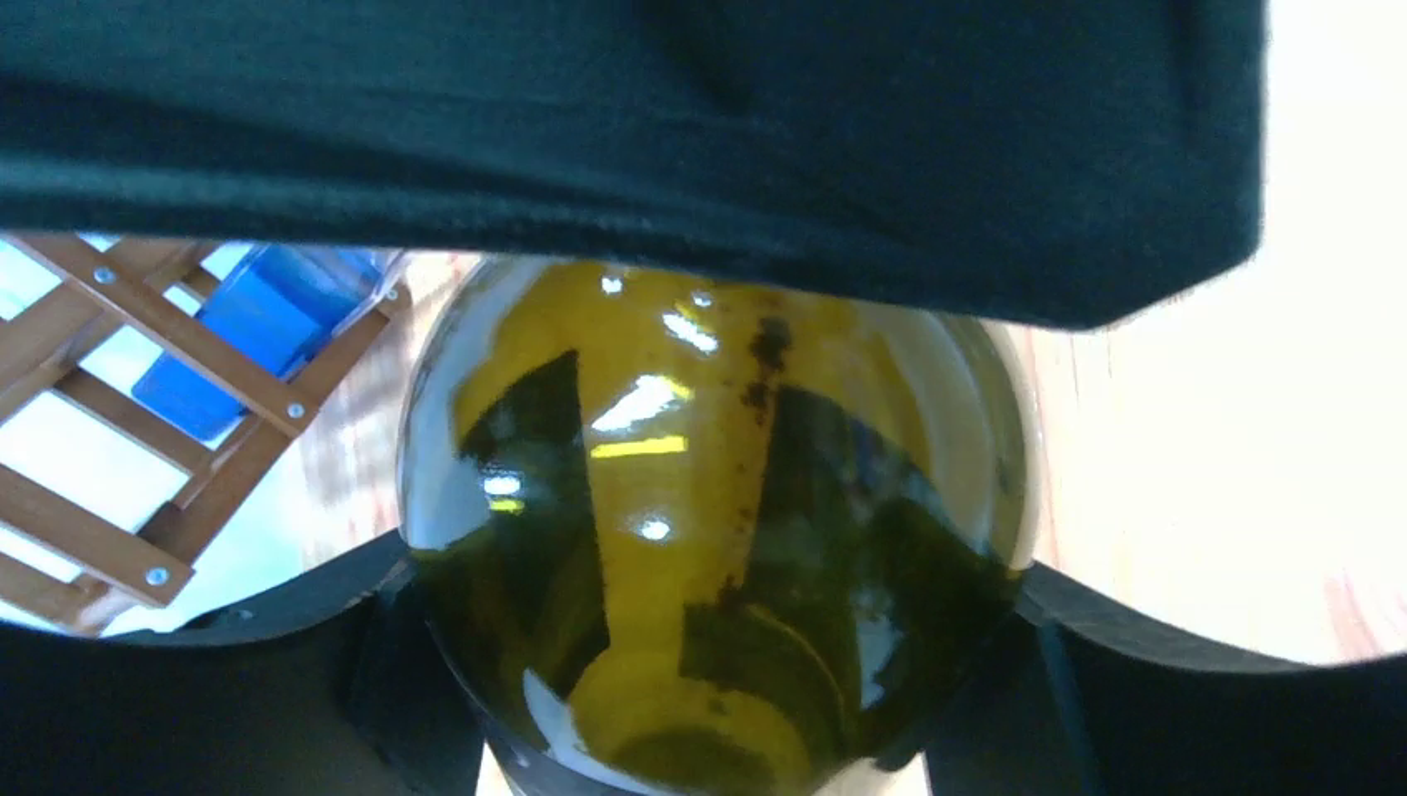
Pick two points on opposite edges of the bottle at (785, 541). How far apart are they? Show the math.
Actual size ≈ 7.7 cm
Edges: (404, 518), (1028, 557)
Size in the image = √((1028 − 404)² + (557 − 518)²) = 625 px
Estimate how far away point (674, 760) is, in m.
0.080
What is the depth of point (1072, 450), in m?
0.244
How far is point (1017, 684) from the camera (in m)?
0.079
